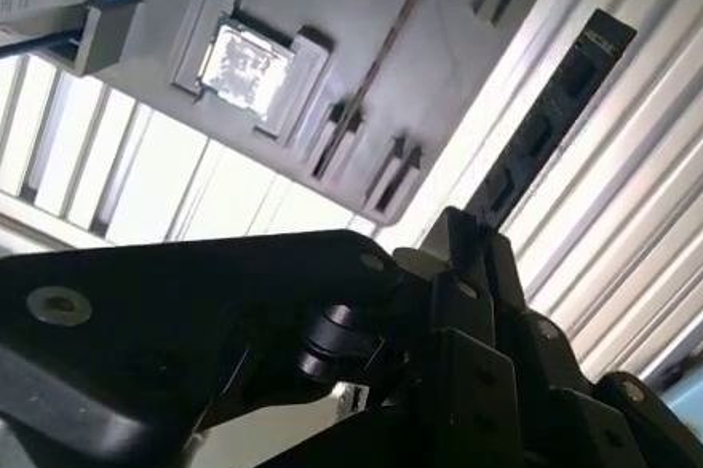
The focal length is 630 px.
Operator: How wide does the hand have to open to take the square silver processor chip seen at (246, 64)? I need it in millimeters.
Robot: 36 mm
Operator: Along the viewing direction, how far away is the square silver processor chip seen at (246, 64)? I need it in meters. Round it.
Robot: 0.30 m
